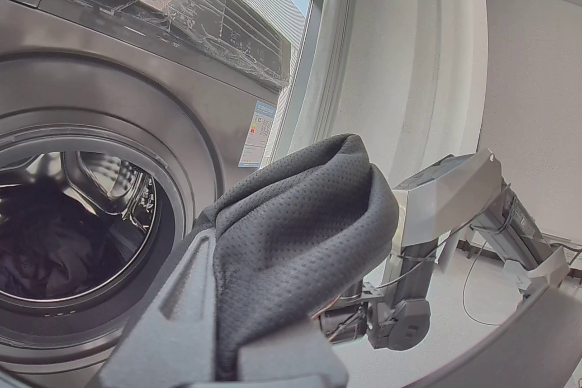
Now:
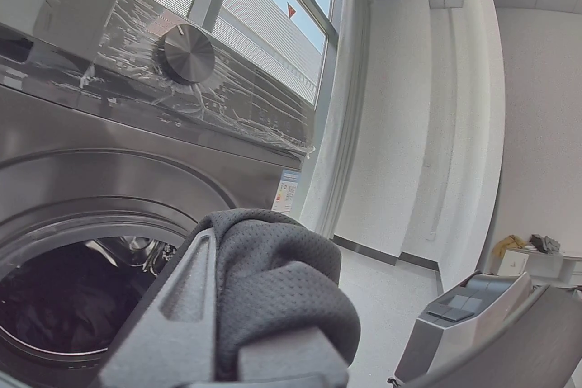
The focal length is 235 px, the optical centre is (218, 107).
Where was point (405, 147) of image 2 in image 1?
[385, 111]
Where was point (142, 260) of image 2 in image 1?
[120, 208]
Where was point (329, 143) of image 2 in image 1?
[311, 103]
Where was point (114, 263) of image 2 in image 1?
[93, 212]
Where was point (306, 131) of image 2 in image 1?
[281, 64]
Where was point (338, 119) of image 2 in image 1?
[320, 79]
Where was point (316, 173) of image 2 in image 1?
[297, 130]
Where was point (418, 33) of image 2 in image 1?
[405, 0]
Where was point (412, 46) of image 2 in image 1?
[398, 13]
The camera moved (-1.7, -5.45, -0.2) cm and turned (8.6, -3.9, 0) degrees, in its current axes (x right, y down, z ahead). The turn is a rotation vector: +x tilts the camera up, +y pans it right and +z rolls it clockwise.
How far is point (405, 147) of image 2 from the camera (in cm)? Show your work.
In image 1: (385, 111)
Lens distortion: too large to triangulate
Estimated depth ≈ 186.7 cm
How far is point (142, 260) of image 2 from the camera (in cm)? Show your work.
In image 1: (120, 208)
Lens distortion: too large to triangulate
Estimated depth ≈ 53.6 cm
